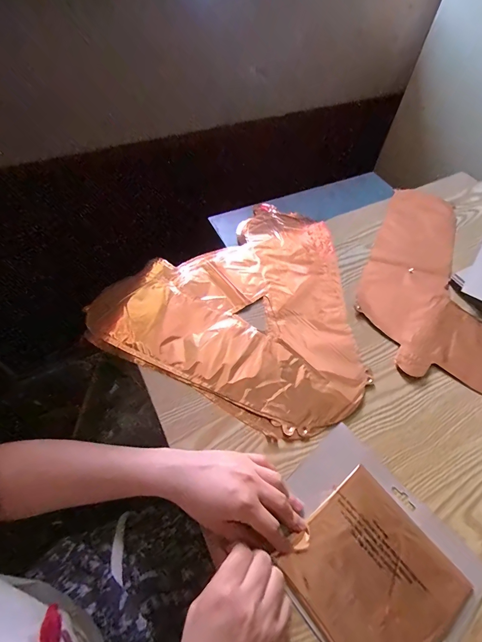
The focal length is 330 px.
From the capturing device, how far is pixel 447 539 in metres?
0.34

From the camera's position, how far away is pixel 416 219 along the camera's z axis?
63.3 centimetres

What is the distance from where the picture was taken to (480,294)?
51.1 cm

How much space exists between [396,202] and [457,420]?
0.44 metres

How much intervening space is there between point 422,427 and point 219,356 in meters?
0.27

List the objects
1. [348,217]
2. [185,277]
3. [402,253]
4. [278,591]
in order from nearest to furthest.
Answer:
[278,591] → [185,277] → [402,253] → [348,217]

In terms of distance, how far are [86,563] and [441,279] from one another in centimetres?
67.8

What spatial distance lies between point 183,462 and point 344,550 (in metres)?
0.18

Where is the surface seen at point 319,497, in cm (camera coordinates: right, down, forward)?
(8.4, 19.0, 35.4)

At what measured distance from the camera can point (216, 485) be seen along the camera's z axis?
1.028ft

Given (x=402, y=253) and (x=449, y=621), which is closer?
(x=449, y=621)

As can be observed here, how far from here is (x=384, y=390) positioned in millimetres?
429

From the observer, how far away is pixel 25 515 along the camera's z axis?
0.33 m

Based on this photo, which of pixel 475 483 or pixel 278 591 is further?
pixel 475 483

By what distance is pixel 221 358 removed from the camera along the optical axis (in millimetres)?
442

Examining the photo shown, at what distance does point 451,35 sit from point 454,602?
1.07 m

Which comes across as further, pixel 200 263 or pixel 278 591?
pixel 200 263

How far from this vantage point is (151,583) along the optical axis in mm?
419

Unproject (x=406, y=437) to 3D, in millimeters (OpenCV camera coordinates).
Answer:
(199, 140, 398)

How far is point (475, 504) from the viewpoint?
0.36 m

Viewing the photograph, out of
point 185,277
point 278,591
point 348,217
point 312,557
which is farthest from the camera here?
point 348,217

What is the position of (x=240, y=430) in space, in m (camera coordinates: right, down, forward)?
(-0.001, 0.131, 0.392)

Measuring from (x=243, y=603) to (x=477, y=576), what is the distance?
24.0cm
